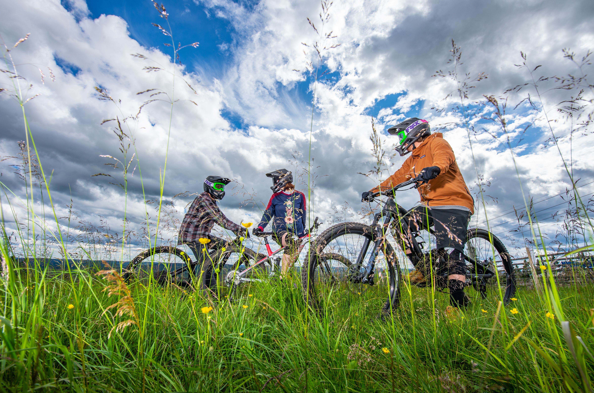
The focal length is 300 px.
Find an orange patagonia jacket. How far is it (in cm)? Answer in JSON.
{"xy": [439, 184], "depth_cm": 256.5}
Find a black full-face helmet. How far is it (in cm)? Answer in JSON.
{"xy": [409, 133], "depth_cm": 269.5}
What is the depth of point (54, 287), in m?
1.838
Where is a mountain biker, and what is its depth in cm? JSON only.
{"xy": [434, 199], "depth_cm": 256.2}
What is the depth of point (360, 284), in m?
2.194
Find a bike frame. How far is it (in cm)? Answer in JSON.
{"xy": [414, 244], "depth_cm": 231.0}
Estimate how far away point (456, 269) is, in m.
2.362
